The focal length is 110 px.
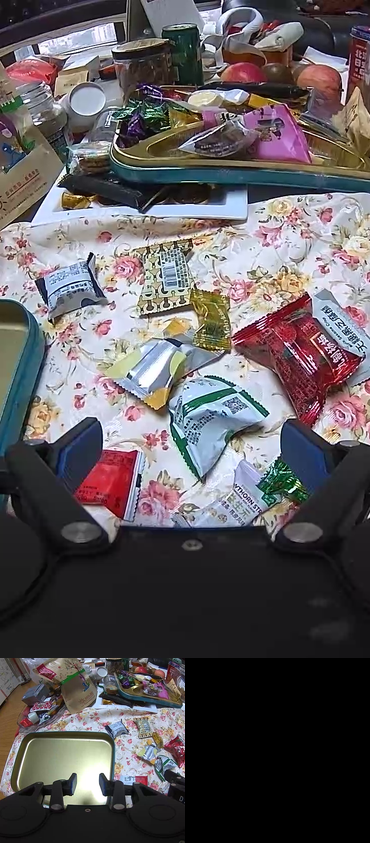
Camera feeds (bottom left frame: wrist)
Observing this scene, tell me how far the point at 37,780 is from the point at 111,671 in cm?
54.4

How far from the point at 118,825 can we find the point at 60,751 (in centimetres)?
28.1

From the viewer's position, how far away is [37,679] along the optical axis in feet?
1.09

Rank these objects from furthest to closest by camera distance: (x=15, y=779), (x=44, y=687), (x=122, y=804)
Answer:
(x=44, y=687)
(x=15, y=779)
(x=122, y=804)

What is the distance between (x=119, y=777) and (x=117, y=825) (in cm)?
21.2

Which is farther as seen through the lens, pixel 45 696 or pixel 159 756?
pixel 45 696

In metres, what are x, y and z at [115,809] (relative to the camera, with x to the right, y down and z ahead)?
(0.015, 0.037, 0.058)

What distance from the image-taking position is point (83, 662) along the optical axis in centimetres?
49.1

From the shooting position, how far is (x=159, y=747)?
0.829ft

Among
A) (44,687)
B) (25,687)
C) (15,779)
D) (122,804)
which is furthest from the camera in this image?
(25,687)

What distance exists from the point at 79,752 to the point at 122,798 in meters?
0.23

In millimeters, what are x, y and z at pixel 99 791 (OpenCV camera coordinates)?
(19, 98, 241)

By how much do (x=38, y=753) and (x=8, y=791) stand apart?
0.18 m

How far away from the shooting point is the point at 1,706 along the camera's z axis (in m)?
1.26

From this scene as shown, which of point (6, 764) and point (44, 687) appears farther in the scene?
point (44, 687)

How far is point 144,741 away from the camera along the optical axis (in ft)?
0.92

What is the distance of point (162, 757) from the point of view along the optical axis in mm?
224

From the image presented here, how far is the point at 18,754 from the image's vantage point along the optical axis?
11.39 inches

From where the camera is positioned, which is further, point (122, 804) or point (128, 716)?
point (128, 716)

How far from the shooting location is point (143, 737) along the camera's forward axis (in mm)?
279

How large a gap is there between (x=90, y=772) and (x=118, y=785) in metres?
0.18

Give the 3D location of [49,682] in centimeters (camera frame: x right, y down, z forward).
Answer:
(-17.7, -29.1, 35.6)

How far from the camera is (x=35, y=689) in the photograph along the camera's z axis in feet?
1.08
